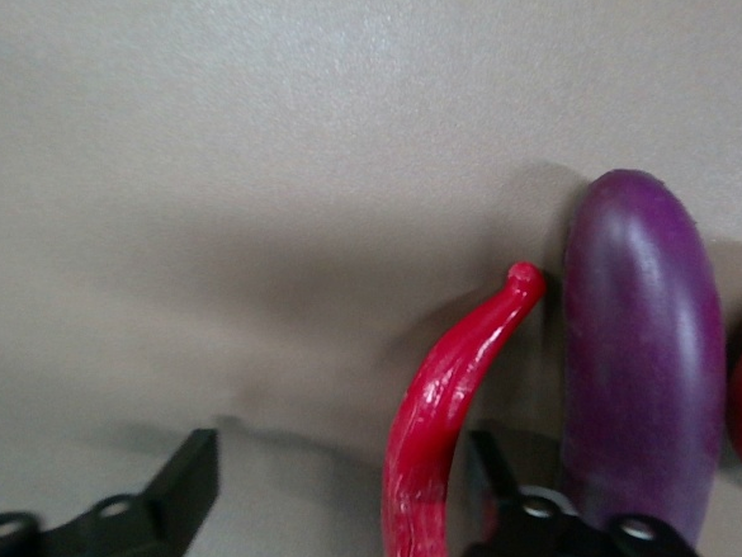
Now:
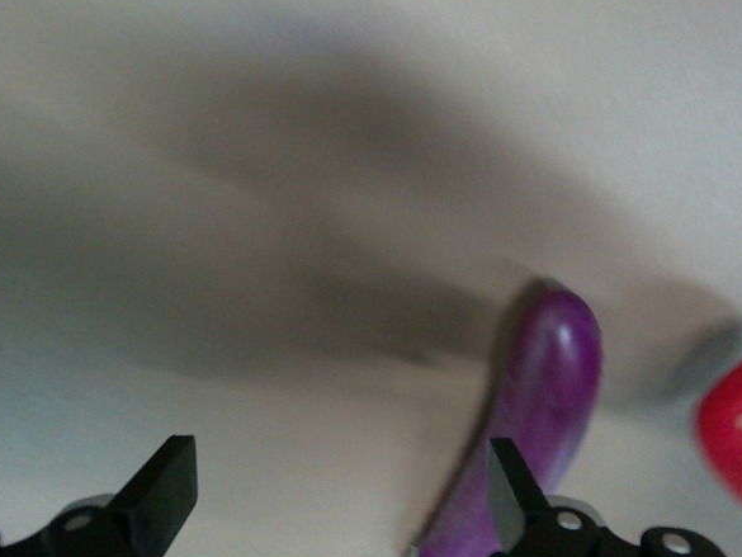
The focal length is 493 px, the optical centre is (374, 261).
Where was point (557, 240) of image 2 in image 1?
[602, 129]
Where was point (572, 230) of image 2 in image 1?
[621, 112]
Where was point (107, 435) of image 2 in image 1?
[43, 467]
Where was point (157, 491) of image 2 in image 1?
on the gripper
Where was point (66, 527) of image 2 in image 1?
on the gripper
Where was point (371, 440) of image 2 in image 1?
hidden
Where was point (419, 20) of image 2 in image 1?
out of view
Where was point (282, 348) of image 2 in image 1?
[253, 321]
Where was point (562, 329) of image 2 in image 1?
[632, 222]
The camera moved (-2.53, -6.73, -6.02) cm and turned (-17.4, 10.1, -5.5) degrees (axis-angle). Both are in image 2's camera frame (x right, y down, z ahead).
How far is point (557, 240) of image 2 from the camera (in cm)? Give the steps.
Same point in image 1: (602, 129)
Lens distortion: small
Without the rotation = (602, 129) rotated by (17.4, -10.1, 5.5) degrees = (544, -14)
Disparity in y = -14 - 240 = -254 px
Pixels from centre = -14 - 261 = -275 px
Depth = (focal length * move down - pixels from centre * move ahead) / disparity = (493 * (-6.73) - (-275) * (-6.02)) / (-254) = (-3317.89 - 1655.5) / (-254) = -4973.39 / (-254) = 19.6 cm
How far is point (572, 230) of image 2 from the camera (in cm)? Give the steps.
Same point in image 1: (621, 112)
Lens distortion: small
Without the rotation = (621, 112) rotated by (17.4, -10.1, 5.5) degrees = (567, -30)
Disparity in y = -30 - 230 = -260 px
Pixels from centre = -30 - 261 = -291 px
Depth = (focal length * move down - pixels from centre * move ahead) / disparity = (493 * (-6.73) - (-291) * (-6.02)) / (-260) = (-3317.89 - 1751.82) / (-260) = -5069.71 / (-260) = 19.5 cm
